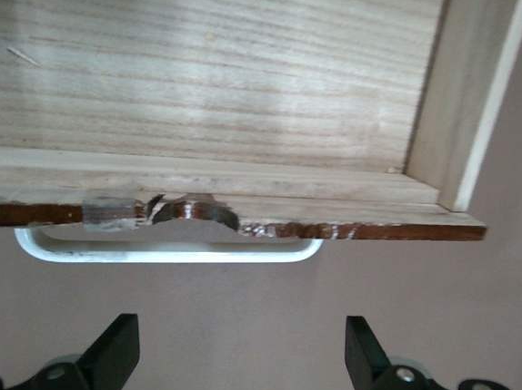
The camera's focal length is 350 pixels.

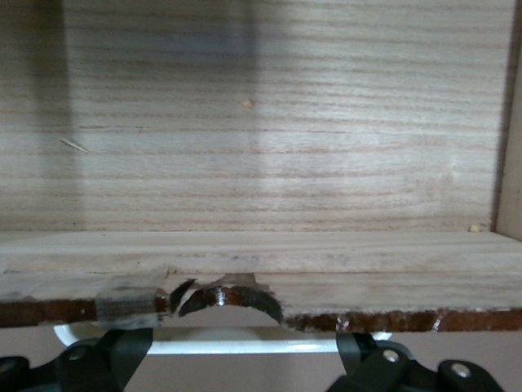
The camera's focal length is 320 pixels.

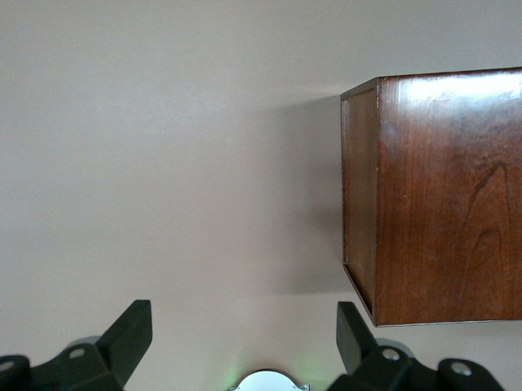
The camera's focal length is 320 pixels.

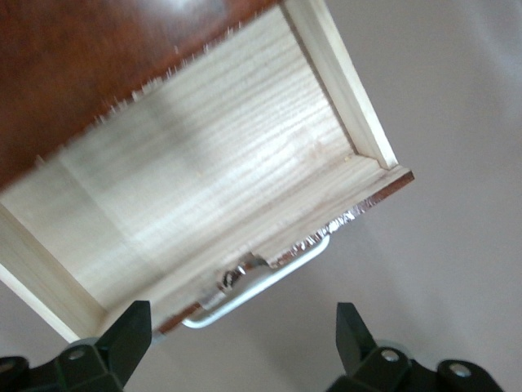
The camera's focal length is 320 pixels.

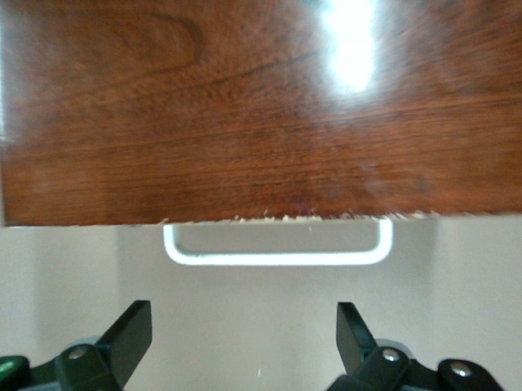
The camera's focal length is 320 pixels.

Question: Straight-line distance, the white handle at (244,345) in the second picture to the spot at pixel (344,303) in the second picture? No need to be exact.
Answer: Just about 5 in.

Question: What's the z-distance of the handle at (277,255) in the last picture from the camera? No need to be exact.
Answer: Close to 15 in.

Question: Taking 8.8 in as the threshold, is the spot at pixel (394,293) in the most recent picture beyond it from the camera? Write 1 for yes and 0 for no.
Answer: 1

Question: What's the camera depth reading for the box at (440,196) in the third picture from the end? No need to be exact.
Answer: Around 16 in.

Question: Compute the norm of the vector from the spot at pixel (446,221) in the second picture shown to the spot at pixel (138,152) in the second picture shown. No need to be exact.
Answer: approx 7 in

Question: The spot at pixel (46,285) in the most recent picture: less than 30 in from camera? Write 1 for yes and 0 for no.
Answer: 1

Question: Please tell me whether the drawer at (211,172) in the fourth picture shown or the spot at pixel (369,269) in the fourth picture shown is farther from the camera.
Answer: The spot at pixel (369,269) in the fourth picture shown is more distant.

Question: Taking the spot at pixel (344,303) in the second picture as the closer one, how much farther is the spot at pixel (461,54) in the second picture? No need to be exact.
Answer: Close to 3 in.

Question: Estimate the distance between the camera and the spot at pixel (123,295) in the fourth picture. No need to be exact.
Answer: Its depth is about 13 in.

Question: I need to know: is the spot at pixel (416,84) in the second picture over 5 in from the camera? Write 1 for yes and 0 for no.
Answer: 1

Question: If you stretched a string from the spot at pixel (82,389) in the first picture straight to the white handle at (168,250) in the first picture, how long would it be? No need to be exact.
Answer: The distance is about 4 in.

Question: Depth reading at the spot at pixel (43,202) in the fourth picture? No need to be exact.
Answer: Estimated at 11 in.

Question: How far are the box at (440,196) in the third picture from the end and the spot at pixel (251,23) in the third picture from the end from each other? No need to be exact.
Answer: I get 17 in.

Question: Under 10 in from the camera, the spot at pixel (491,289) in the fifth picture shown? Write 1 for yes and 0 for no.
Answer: 0

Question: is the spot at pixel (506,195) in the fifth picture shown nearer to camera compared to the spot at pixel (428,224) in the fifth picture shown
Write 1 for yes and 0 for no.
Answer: 1

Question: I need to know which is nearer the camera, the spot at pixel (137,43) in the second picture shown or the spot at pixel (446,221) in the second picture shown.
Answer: That's the spot at pixel (137,43) in the second picture shown.

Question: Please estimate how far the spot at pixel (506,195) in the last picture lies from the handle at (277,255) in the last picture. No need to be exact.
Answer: It comes to 10 in.

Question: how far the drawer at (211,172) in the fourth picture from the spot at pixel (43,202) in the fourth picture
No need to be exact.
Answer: Best guess: 6 in.

